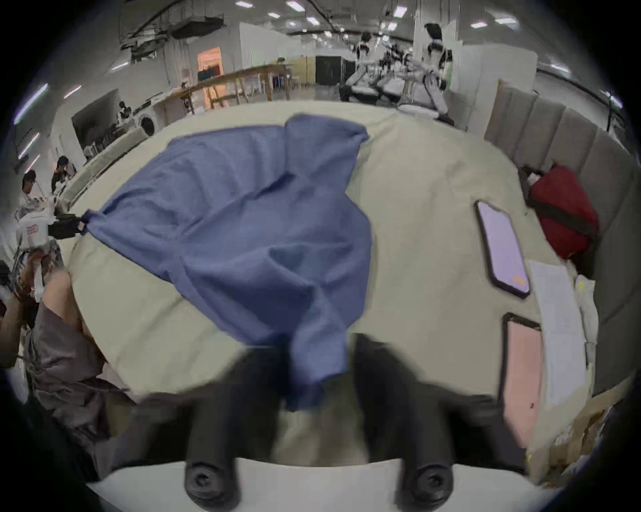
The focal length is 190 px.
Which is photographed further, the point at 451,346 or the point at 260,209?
the point at 260,209

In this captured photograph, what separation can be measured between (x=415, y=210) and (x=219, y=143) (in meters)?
0.426

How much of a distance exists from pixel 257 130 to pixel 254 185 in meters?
0.254

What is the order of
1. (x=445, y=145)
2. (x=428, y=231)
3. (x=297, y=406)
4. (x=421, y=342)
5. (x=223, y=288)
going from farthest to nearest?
(x=445, y=145)
(x=428, y=231)
(x=223, y=288)
(x=421, y=342)
(x=297, y=406)

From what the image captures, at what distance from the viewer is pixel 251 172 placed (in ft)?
0.851

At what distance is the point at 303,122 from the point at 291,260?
1.107 ft

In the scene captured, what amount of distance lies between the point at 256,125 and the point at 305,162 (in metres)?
0.318

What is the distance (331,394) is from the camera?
10.6 cm

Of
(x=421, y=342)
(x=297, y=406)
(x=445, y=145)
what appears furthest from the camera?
(x=445, y=145)

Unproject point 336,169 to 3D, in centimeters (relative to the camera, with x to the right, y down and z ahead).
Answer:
(2.4, -12.6, 25.8)

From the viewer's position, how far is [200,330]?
0.131 metres

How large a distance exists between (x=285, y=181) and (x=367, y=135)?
238 mm

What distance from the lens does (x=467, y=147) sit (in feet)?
1.349

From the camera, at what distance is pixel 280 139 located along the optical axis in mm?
324

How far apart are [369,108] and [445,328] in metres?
0.882

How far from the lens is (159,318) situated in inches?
5.17

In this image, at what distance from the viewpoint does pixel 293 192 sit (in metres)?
0.228

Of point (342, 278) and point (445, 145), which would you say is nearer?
point (342, 278)

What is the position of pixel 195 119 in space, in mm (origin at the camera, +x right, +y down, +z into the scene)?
(-714, -778, 734)

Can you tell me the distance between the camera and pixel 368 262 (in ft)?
0.546

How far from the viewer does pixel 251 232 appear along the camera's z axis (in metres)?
0.188

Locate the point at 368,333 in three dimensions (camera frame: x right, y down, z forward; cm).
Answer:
(3.6, 5.7, 13.0)
